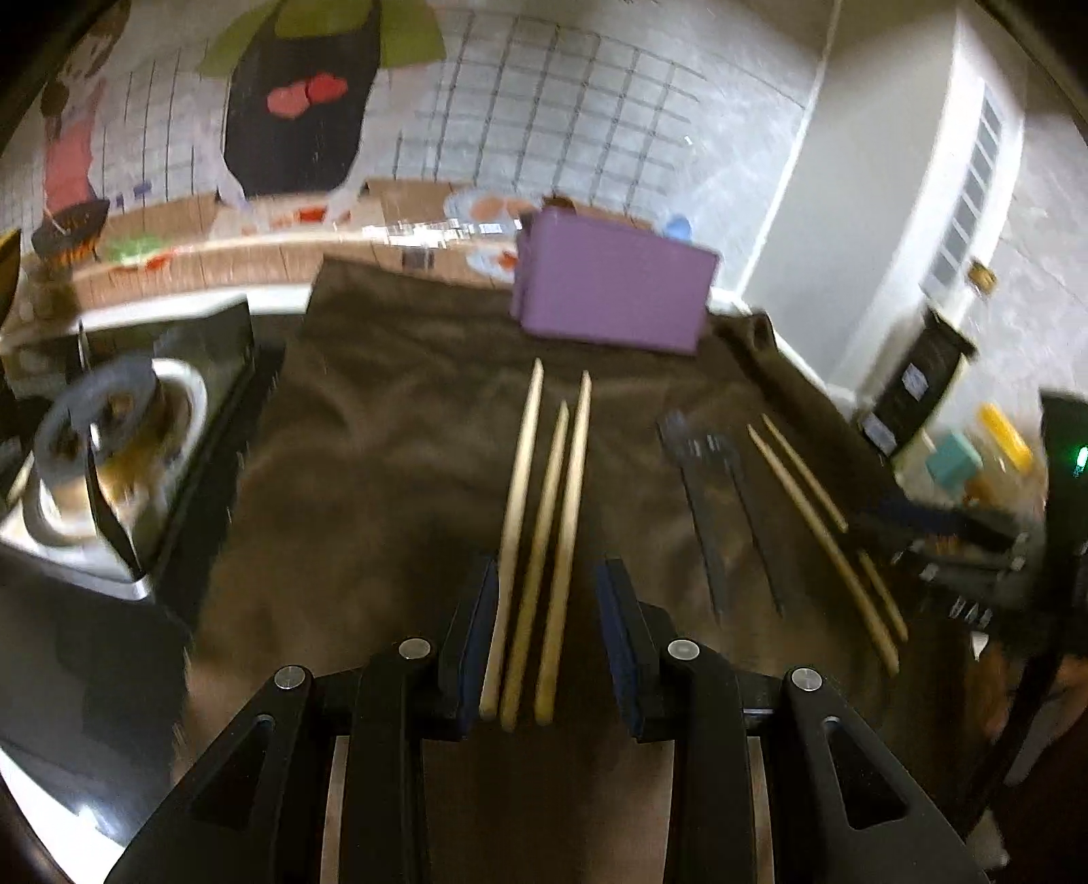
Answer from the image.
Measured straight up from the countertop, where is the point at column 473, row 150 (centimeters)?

approximately 13.8 cm

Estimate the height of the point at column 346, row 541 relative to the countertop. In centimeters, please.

approximately 0.0 cm

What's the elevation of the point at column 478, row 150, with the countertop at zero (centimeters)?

approximately 13.9 cm

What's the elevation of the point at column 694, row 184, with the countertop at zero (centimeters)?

approximately 16.2 cm

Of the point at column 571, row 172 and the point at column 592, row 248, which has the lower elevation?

the point at column 592, row 248

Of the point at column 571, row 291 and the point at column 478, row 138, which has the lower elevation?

the point at column 571, row 291

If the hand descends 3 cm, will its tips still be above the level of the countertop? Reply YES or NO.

YES

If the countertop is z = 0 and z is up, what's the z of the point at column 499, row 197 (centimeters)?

approximately 9.2 cm

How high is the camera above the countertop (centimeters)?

approximately 17.1 cm

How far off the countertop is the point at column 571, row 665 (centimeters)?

approximately 0.0 cm

